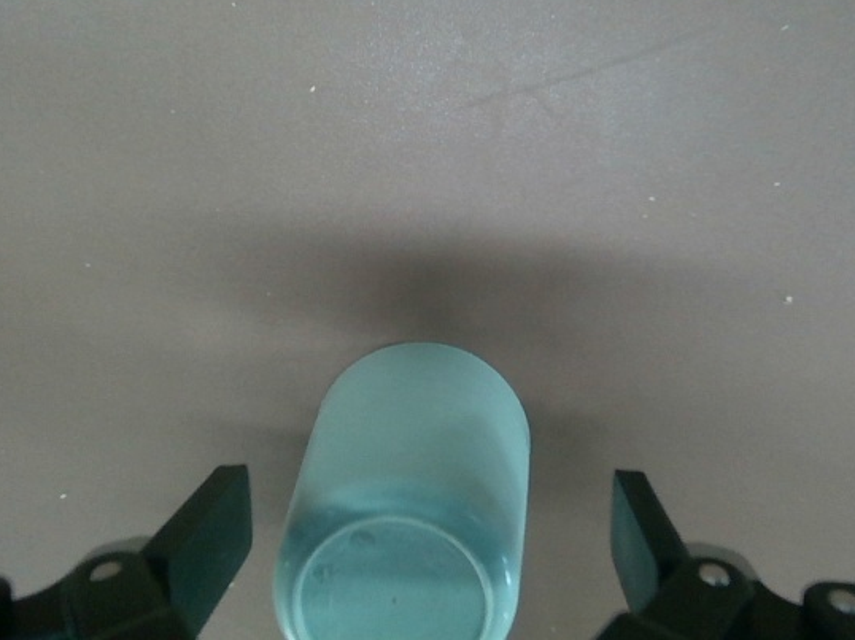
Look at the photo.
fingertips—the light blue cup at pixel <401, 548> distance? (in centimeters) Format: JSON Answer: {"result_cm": 3}
